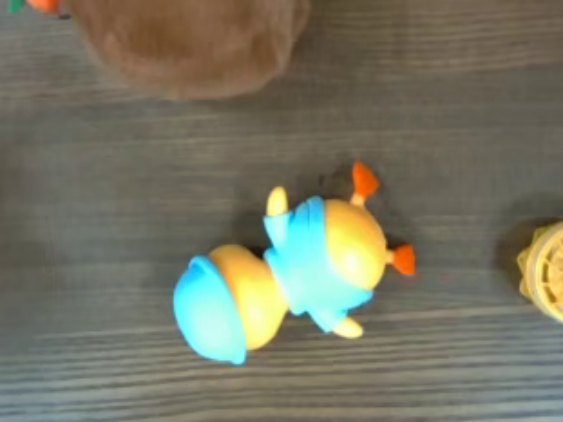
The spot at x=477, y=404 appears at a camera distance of 303 millimetres.
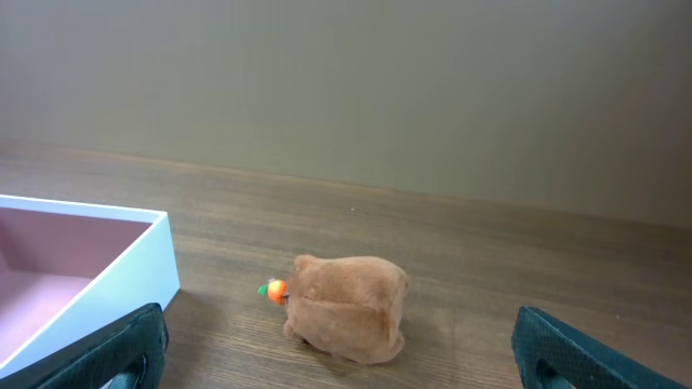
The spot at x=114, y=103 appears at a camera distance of 646 millimetres.
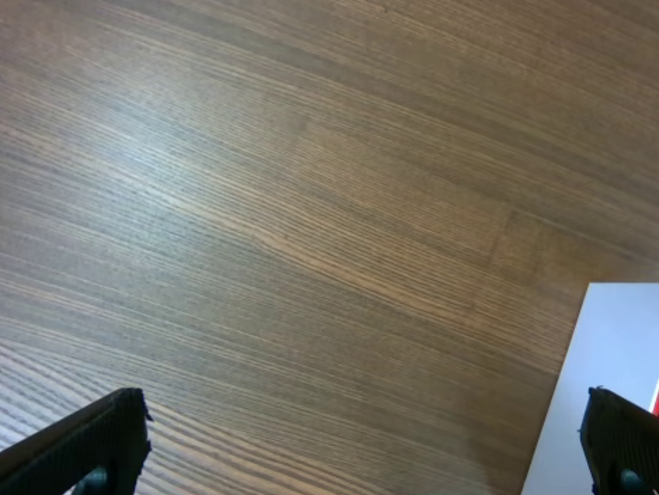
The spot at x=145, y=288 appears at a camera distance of 316 millimetres.
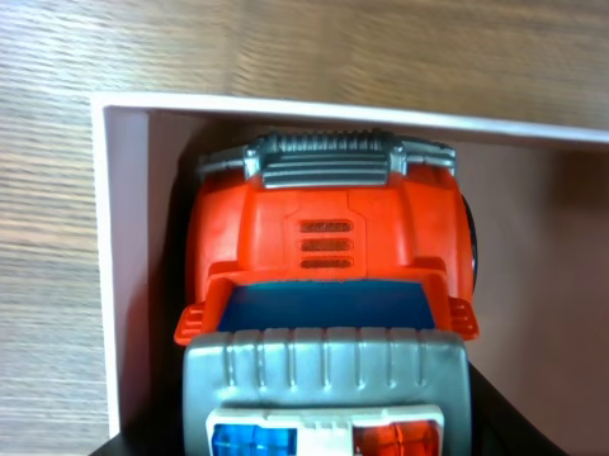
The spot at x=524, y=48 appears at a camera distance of 139 millimetres.
